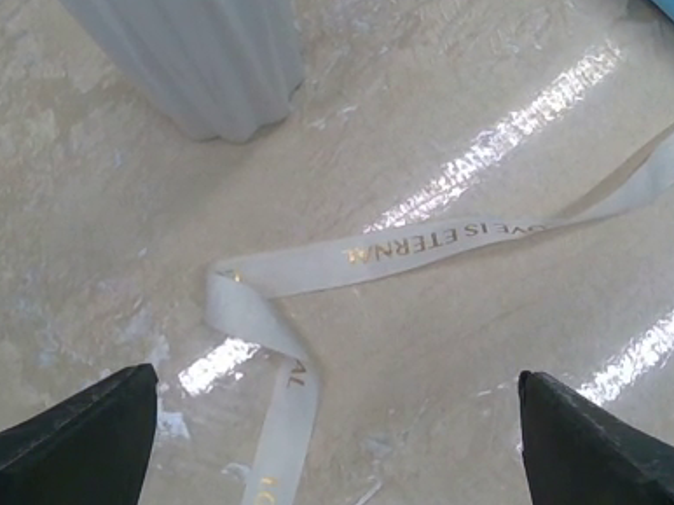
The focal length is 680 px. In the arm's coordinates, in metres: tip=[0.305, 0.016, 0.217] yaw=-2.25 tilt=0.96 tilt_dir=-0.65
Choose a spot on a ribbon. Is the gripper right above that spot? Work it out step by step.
Ribbon: pixel (243, 285)
Going straight down, the gripper lands at: (367, 368)
Error right in the picture ≈ -0.060 m
Error up in the picture ≈ 0.039 m
Picture right, in the arm's axes = (cos(yaw), sin(yaw)) = (cos(-2.25), sin(-2.25)) = (-0.628, -0.778)
Picture up, in the arm's axes = (-sin(yaw), cos(yaw)) = (0.778, -0.628)
Move = error right × picture right + error up × picture up = -0.060 × (-0.628, -0.778) + 0.039 × (0.778, -0.628) = (0.068, 0.022) m
New position = tip + move = (0.305, 0.016) + (0.068, 0.022) = (0.373, 0.038) m
Distance to move = √(0.068² + 0.022²) = 0.071 m
Lined up (within 0.02 m)? 0.071 ≥ 0.02, so no
